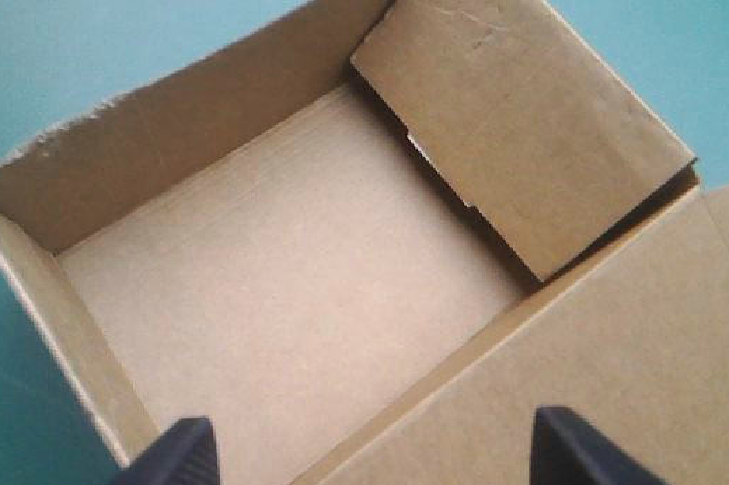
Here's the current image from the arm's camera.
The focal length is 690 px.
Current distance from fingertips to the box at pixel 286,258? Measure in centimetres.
28.9 cm.

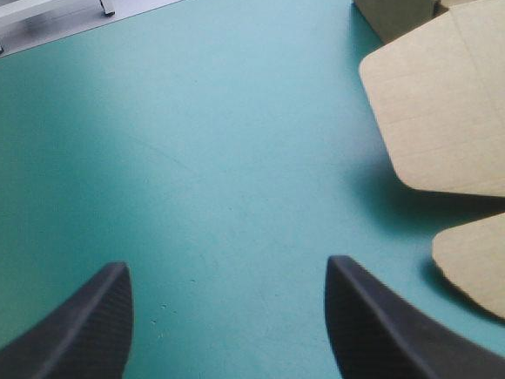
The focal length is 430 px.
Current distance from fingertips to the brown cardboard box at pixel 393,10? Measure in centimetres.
43.7 cm.

